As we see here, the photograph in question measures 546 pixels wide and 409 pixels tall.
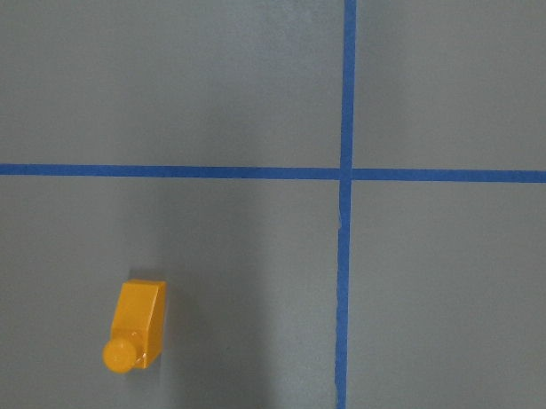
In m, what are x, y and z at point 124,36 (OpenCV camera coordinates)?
(-0.129, -0.146, 0.356)

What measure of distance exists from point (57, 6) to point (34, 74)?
63 millimetres

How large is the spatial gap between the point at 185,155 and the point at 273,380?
0.682 feet

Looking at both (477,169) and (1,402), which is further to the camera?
(1,402)

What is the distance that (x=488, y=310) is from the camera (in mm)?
343

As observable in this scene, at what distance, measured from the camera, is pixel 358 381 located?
0.349 m

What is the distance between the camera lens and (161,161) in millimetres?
356

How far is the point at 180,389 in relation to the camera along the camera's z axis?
0.358 meters

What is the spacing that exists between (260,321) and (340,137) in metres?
0.171

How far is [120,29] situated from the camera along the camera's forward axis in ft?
1.168

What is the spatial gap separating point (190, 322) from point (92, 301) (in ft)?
0.292

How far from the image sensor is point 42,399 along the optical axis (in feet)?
1.196

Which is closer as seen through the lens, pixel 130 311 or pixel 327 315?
pixel 130 311

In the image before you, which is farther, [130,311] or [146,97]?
[146,97]

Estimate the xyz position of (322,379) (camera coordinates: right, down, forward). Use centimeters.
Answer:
(4.2, 14.9, 35.1)

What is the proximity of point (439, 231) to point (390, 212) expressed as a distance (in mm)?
44

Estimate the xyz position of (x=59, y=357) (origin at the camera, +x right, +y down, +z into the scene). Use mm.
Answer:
(-189, 137, 363)

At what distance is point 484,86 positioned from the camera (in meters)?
0.340

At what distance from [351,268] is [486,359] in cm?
13.6

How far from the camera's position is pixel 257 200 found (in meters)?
0.352

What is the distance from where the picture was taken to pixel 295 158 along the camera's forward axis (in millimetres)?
349
